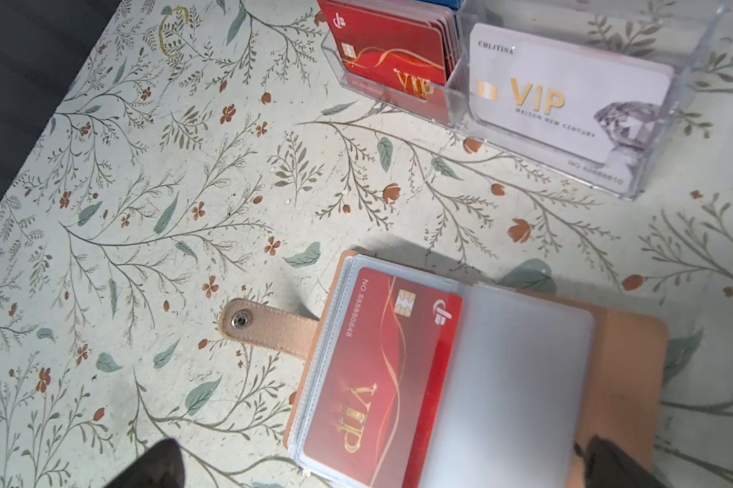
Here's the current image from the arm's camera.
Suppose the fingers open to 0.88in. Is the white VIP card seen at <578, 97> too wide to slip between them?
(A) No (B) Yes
(B) Yes
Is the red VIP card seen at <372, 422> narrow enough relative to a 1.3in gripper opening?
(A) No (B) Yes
(A) No
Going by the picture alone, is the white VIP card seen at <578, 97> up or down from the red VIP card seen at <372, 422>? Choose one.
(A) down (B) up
(B) up
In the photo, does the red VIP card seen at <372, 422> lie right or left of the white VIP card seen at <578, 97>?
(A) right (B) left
(B) left
